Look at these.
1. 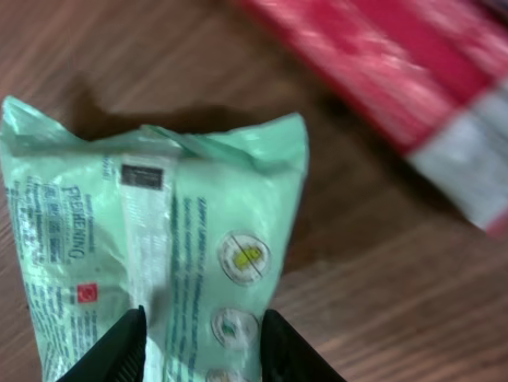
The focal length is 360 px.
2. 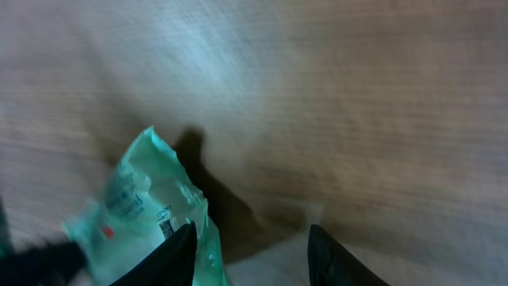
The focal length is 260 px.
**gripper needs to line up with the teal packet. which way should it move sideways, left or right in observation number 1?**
left

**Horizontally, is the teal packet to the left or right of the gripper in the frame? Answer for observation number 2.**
left

